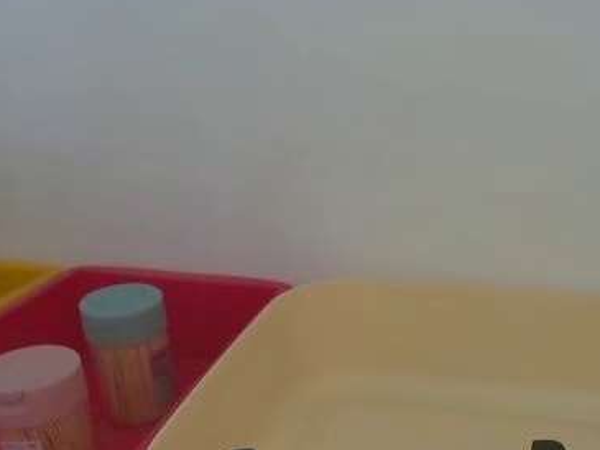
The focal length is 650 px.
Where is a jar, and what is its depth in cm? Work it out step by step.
Pixel: (124, 316)
Opposite edges: (117, 284), (145, 423)
Span in the image = √((145 − 117)² + (423 − 284)²) = 142 px
Physical span ≈ 9.0 cm
Distance = focal length × physical span / span in the image = 650 × 9.0 / 142 = 41.2 cm
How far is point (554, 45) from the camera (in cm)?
38.1
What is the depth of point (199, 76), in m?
0.430
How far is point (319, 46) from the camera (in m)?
0.407
